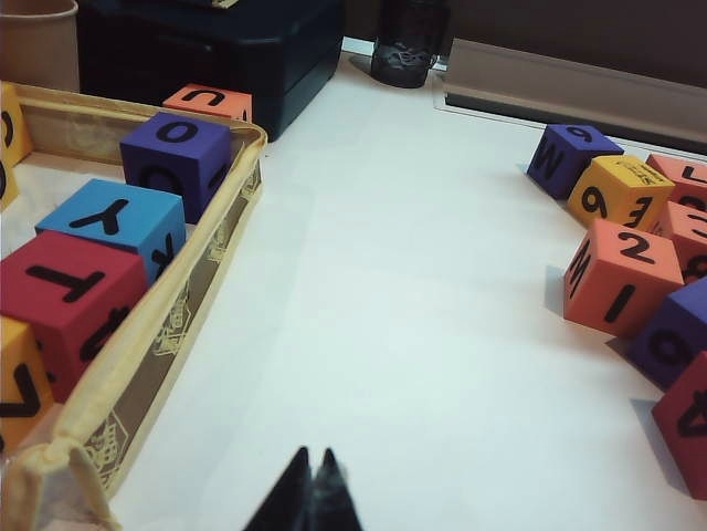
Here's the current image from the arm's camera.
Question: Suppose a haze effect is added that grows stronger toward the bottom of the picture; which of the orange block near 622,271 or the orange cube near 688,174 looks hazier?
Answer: the orange block

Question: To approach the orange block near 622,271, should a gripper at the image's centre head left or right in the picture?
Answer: right

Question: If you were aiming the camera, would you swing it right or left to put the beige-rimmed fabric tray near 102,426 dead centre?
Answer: left

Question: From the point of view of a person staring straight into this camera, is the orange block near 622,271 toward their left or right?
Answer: left

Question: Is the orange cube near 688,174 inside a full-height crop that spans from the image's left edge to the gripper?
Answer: no

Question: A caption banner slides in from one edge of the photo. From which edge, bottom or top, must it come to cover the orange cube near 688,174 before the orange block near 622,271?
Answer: top

